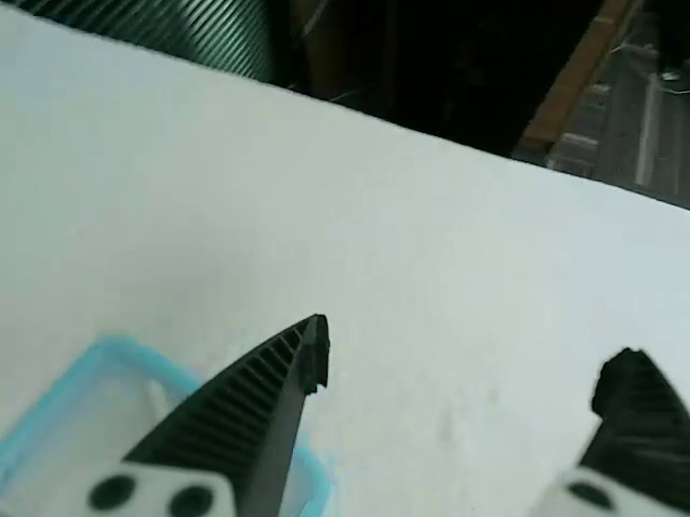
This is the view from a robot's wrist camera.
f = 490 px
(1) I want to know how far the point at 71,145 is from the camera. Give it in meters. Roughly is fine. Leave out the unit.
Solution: 0.47
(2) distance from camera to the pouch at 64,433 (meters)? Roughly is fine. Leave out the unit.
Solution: 0.36
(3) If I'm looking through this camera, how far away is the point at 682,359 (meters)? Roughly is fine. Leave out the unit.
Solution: 0.39
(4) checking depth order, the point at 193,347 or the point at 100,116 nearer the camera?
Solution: point at 193,347
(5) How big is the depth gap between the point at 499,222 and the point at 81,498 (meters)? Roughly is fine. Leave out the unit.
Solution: 0.36
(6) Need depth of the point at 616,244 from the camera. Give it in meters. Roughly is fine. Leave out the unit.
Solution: 0.43
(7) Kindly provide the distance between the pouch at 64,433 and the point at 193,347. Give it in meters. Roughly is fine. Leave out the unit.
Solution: 0.11
